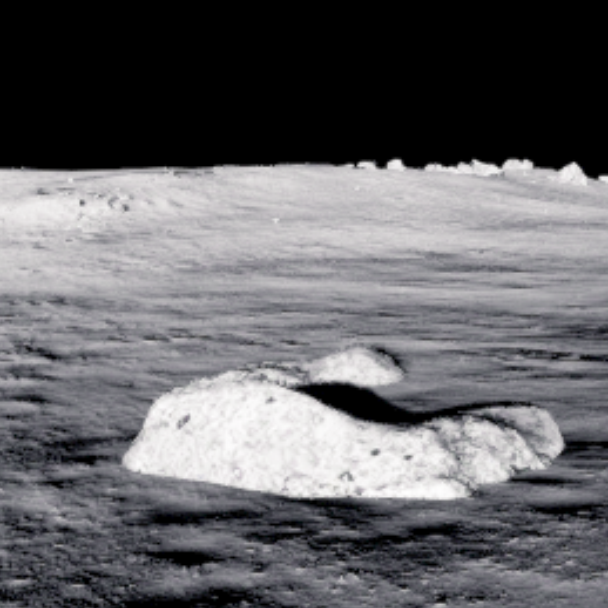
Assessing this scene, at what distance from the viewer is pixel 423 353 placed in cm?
1886

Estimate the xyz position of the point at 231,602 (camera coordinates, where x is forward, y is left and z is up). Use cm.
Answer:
(600, 61, -229)

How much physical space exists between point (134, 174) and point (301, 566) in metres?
68.1

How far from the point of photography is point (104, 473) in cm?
986

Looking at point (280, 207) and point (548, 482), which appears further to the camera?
point (280, 207)

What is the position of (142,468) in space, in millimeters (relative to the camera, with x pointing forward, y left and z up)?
(9858, 2179, -2145)

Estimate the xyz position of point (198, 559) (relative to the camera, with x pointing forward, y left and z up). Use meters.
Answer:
(6.90, 1.00, -2.28)

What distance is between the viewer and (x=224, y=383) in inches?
572

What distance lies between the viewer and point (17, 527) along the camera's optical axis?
7.95m

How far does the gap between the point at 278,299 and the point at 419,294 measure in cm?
568

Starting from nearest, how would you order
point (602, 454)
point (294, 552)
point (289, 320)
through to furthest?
point (294, 552)
point (602, 454)
point (289, 320)

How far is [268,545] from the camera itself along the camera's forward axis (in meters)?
7.20

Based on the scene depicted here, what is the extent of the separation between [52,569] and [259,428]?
3.20 meters

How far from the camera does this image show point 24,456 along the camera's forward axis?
10776 millimetres

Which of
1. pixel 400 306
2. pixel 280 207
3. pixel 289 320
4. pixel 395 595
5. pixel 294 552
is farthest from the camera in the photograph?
pixel 280 207

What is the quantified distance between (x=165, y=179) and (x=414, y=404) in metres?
58.5

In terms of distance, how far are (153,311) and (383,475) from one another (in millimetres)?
19947

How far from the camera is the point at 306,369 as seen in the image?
51.9 feet

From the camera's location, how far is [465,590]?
6132mm

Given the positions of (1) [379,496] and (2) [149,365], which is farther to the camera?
(2) [149,365]

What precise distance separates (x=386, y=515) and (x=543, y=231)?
49.6 meters

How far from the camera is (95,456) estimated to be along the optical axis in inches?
421

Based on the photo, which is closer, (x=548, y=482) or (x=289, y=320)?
(x=548, y=482)
